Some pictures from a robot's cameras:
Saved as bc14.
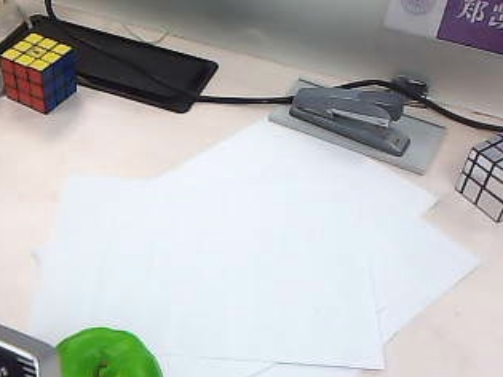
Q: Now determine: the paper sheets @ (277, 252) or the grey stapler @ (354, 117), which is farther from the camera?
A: the grey stapler
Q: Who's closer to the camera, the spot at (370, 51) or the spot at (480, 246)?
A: the spot at (480, 246)
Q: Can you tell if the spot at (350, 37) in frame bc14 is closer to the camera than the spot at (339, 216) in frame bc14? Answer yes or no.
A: no
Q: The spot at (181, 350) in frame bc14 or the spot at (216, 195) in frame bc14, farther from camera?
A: the spot at (216, 195) in frame bc14
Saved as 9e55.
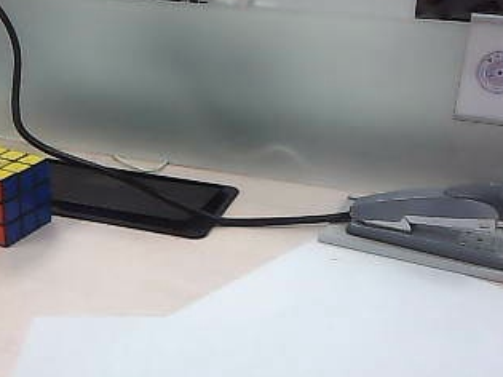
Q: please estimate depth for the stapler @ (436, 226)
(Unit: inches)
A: 22.9 inches
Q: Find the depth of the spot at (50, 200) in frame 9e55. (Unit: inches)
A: 23.6 inches
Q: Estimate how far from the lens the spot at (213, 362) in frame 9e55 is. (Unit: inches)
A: 17.6 inches
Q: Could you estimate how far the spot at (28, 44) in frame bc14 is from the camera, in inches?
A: 31.5 inches
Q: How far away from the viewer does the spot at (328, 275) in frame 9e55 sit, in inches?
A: 21.7 inches
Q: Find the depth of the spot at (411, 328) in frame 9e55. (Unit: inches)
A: 19.4 inches
